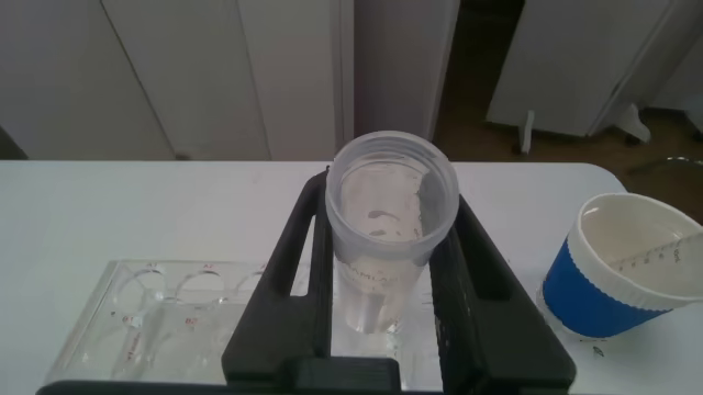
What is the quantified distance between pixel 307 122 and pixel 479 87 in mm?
1052

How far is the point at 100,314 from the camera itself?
0.203 meters

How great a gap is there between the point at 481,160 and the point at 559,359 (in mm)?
1437

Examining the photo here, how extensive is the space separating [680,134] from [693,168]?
207 millimetres

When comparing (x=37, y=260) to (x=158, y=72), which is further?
(x=158, y=72)

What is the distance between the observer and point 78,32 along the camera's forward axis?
1026mm

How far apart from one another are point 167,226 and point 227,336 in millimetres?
173

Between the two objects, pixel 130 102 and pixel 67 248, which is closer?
pixel 67 248

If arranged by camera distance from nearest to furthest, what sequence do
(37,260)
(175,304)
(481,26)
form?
(175,304) < (37,260) < (481,26)

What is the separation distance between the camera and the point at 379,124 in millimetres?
1193

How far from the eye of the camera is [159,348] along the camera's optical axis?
0.636 ft

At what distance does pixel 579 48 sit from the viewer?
1185 millimetres

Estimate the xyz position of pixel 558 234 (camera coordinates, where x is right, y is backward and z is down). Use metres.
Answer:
(0.190, -0.322, 0.029)

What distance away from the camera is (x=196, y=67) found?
1.140m

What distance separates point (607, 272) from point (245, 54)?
108.8 cm

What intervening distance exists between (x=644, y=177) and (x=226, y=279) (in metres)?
1.621

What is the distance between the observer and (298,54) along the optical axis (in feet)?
2.938

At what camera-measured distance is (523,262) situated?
30.3 cm

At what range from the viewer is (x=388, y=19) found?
925 mm

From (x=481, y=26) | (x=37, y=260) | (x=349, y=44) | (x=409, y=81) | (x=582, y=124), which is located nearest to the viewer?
(x=37, y=260)

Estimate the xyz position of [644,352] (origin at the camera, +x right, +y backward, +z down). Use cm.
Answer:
(21.2, -25.3, 10.8)

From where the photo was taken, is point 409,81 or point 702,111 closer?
point 409,81

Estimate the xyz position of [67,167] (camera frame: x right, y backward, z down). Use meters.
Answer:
(-0.301, -0.378, -0.037)
